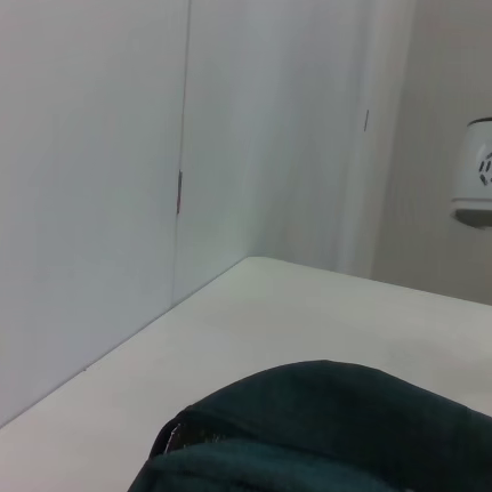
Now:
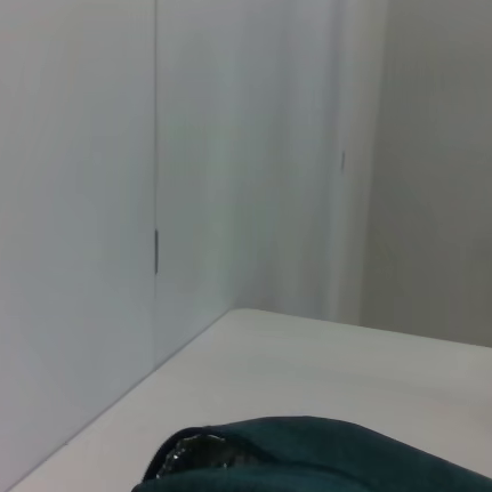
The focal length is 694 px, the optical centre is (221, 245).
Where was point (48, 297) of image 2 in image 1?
[74, 228]
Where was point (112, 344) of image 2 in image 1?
[131, 279]
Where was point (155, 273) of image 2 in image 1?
[176, 214]
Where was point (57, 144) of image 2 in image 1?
[90, 77]
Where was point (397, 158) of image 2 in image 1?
[420, 118]
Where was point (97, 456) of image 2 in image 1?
[113, 383]
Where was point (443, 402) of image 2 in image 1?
[450, 356]
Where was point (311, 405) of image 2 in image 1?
[320, 351]
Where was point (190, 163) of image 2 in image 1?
[215, 107]
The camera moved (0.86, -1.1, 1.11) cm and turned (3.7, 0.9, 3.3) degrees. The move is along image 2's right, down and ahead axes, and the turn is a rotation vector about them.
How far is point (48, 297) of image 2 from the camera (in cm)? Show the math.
In image 1: (74, 228)
Lens distortion: small
Without the rotation = (74, 228) rotated by (-3.7, -0.9, -3.3) degrees = (63, 282)
Parallax in x = 63 - 48 = 15 px
Pixels from centre = 63 - 221 = -158 px
Depth = (focal length * move right - pixels from centre * move ahead) / parallax = (694 * 0.86 - (-158) * 1.11) / 15 = (596.84 - (-175.38)) / 15 = 772.22 / 15 = 51.5 cm
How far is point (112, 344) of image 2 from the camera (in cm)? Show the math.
In image 1: (131, 279)
Lens distortion: small
Without the rotation = (131, 279) rotated by (-3.7, -0.9, -3.3) degrees = (123, 330)
Parallax in y = 330 - 344 = -14 px
Pixels from centre = 330 - 245 = 85 px
Depth = (focal length * move down - pixels from centre * move ahead) / parallax = (694 * (-1.1) - 85 * 1.11) / (-14) = (-763.4 - 94.35) / (-14) = -857.75 / (-14) = 61.3 cm
